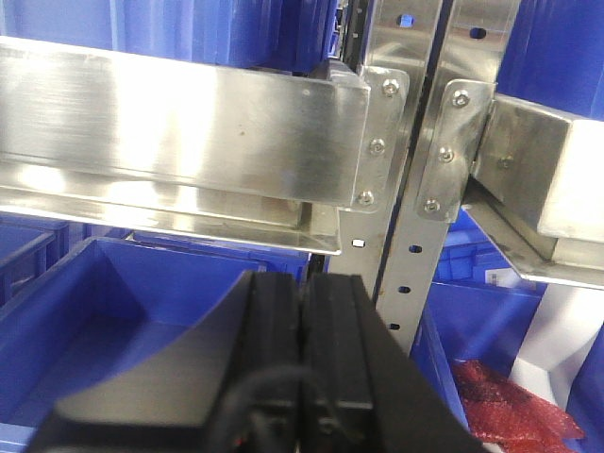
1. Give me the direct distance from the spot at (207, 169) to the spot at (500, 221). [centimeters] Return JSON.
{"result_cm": 25}
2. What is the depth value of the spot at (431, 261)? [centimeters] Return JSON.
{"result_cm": 44}
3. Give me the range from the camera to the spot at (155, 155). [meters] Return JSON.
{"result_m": 0.26}
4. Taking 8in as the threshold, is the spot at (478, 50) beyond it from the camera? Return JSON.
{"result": true}
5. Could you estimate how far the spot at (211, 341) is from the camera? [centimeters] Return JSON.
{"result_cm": 8}
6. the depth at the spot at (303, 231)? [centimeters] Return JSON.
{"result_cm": 30}
